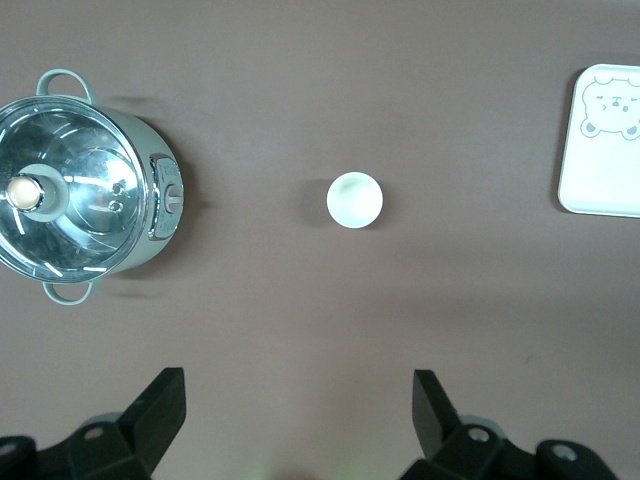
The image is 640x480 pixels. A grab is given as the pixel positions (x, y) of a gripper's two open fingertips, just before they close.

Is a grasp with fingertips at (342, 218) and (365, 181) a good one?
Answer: No

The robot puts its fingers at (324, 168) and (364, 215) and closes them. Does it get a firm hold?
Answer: No

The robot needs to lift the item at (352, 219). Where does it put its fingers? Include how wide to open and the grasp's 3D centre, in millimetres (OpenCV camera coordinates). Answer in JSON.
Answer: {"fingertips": [[340, 227], [368, 171]], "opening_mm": 90, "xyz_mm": [45, -65, 568]}

